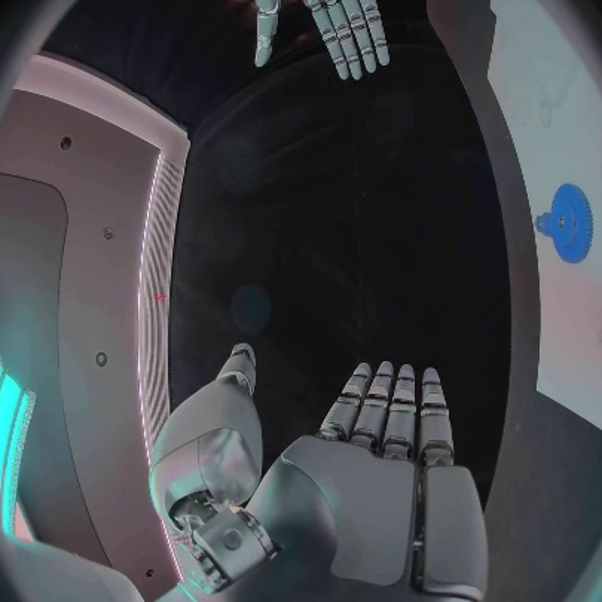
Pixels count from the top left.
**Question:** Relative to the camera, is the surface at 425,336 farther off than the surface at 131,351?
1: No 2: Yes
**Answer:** 1

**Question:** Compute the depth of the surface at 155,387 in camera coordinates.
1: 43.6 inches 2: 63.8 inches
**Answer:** 1

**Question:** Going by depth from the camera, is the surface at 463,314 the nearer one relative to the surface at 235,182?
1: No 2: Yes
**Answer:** 2

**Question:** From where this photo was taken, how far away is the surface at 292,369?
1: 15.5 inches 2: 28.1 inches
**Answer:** 2

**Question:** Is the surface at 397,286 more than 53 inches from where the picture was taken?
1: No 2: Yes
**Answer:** 1

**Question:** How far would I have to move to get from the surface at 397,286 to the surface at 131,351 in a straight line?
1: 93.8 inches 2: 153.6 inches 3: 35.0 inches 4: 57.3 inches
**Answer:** 4

